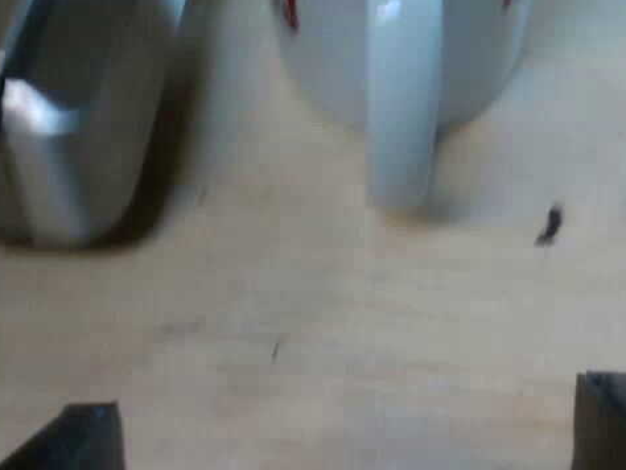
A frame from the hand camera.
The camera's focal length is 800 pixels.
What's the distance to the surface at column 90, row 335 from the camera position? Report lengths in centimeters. I'd estimate 23.3 cm.
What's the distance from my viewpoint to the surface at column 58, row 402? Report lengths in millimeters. Roughly 224 mm from the viewpoint.
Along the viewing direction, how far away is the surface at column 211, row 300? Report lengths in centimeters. 23.5 cm.
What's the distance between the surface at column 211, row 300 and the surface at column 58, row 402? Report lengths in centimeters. It's about 5.0 cm.
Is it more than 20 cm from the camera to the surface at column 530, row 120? Yes
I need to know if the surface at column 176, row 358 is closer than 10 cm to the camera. No
